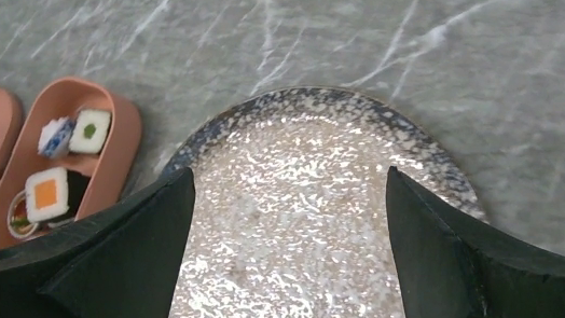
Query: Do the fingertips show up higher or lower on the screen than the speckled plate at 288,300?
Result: Higher.
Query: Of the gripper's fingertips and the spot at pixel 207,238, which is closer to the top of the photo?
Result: The gripper's fingertips.
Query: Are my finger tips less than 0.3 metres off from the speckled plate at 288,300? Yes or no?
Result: Yes.
